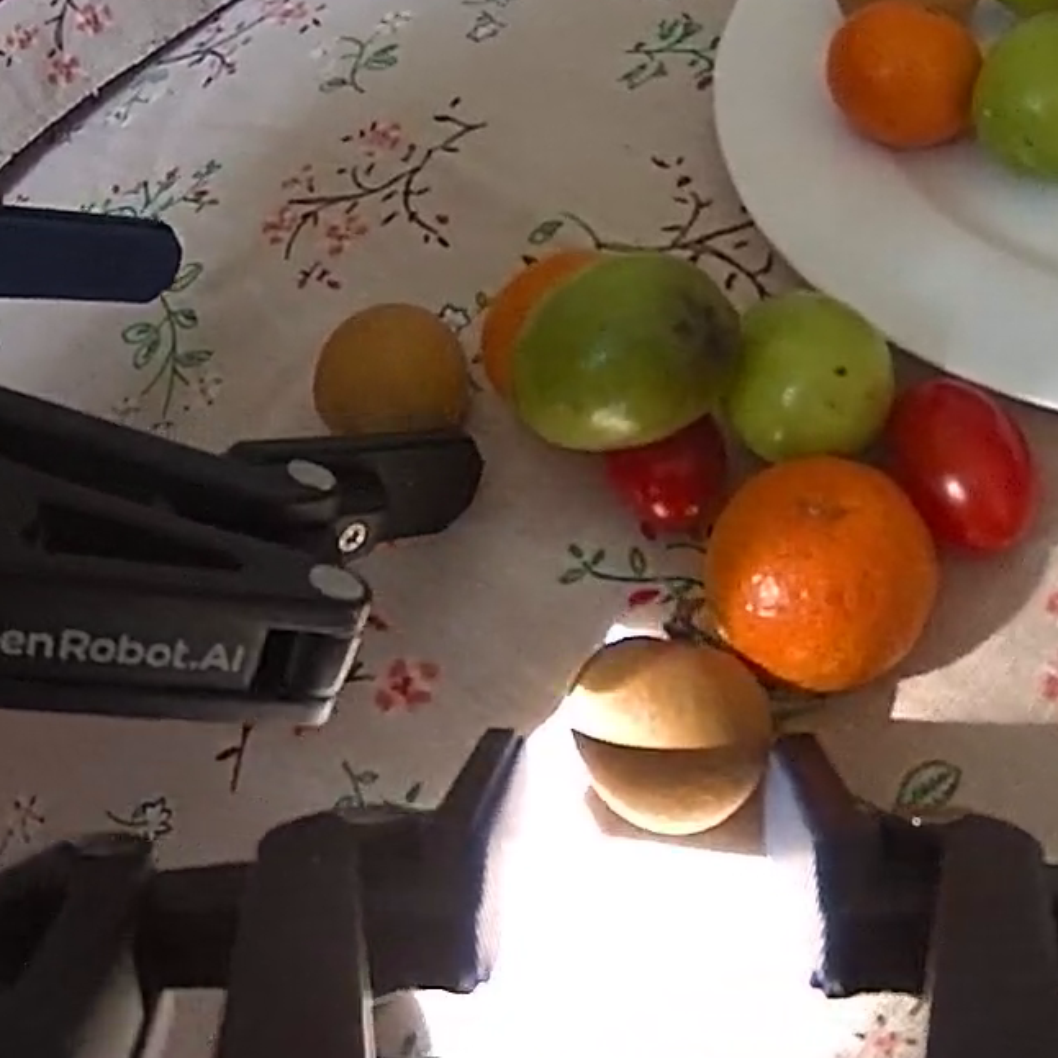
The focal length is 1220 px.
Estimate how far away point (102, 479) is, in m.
0.150
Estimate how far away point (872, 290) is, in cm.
20.4
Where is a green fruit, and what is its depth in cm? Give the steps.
Pixel: (626, 352)
Opposite edges: (513, 352), (737, 352)
Apparent size = 737 − 513 = 224 px
Physical size ≈ 3.3 cm
Distance = focal length × physical size / apparent size = 1220 × 3.3 / 224 = 18.0 cm
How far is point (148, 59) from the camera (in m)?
0.359
